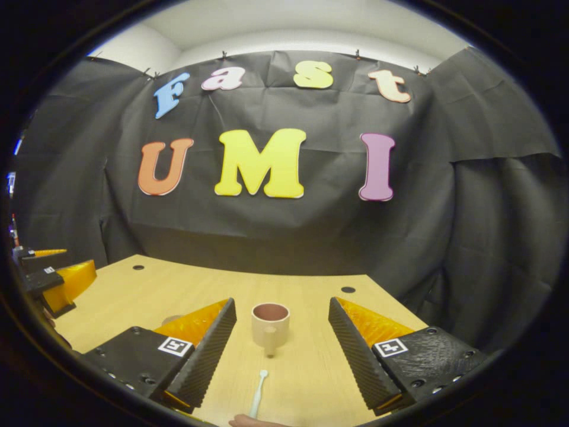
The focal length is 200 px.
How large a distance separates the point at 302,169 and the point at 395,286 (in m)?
0.720

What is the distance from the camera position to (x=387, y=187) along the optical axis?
673 millimetres

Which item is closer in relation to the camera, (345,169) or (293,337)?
(293,337)

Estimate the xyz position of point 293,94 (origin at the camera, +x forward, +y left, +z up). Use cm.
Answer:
(72.1, -4.0, 62.5)

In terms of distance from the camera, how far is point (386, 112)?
2.205 feet

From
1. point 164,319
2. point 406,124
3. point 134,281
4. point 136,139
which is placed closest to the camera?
point 164,319

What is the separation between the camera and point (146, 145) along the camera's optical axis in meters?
0.746

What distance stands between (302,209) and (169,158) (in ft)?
2.205

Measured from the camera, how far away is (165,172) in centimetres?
74.3

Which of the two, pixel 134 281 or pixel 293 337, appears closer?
pixel 293 337

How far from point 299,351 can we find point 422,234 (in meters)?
0.721

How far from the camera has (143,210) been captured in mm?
738

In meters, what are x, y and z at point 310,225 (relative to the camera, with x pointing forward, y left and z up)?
(0.724, -0.099, -0.052)

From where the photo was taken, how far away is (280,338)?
31.5 cm

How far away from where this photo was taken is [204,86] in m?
0.727

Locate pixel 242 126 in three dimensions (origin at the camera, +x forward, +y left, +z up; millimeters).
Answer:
(737, 182, 429)

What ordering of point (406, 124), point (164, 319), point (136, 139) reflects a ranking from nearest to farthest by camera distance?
point (164, 319)
point (406, 124)
point (136, 139)

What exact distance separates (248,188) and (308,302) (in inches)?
20.58

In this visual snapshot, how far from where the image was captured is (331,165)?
70.9cm

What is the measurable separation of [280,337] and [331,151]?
0.718 m

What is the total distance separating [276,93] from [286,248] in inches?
31.19

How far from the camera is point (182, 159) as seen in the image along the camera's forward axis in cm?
74.2
